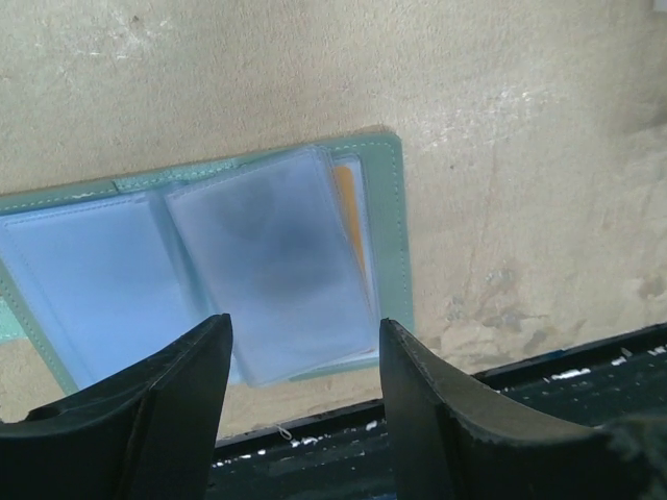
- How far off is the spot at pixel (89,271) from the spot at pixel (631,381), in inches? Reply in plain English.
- The spot at pixel (89,271) lies at a distance from the spot at pixel (631,381) of about 10.2 in.
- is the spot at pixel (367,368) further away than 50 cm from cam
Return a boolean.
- False
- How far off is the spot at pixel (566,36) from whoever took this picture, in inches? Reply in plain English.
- The range from the camera to the spot at pixel (566,36) is 5.8 in.
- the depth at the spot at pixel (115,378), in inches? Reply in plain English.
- The camera sees the spot at pixel (115,378) at a depth of 3.6 in.
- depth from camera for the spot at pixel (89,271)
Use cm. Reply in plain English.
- The spot at pixel (89,271) is at a depth of 16.9 cm.
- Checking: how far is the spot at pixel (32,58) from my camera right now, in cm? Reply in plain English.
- The z-distance from the camera to the spot at pixel (32,58) is 13.7 cm.
